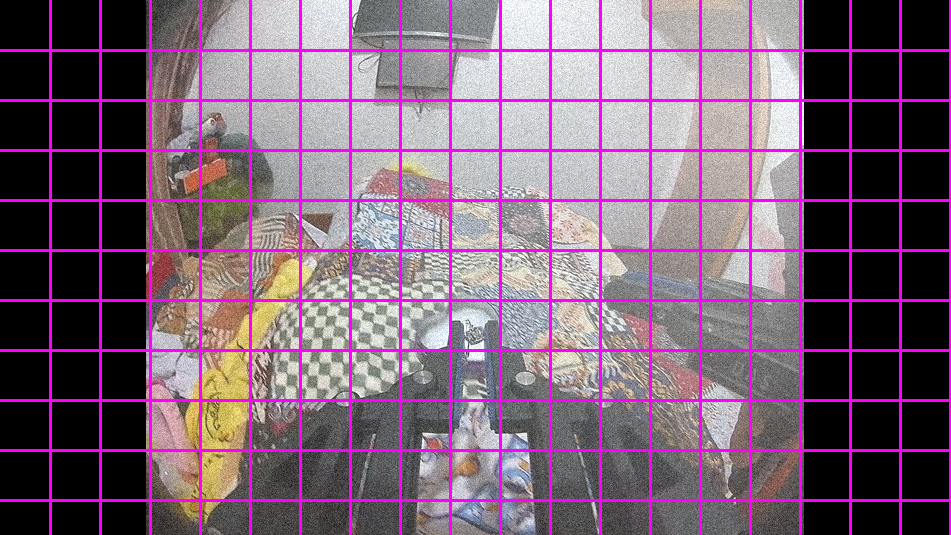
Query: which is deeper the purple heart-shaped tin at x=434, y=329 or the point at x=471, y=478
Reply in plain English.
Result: The purple heart-shaped tin at x=434, y=329 is the more distant one.
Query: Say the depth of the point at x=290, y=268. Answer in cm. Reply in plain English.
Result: Depth: 43.9 centimetres.
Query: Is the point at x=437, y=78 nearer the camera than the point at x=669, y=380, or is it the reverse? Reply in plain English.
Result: It's the point at x=669, y=380.
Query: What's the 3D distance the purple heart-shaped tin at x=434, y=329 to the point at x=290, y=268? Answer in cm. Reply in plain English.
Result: Estimated: 39.7 centimetres.
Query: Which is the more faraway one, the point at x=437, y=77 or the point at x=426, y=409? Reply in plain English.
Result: The point at x=437, y=77 is farther.
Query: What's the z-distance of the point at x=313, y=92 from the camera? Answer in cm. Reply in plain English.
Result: It's about 92.8 centimetres away.
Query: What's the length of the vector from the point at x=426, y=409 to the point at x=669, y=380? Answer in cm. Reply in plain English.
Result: I'd say 33.4 centimetres.
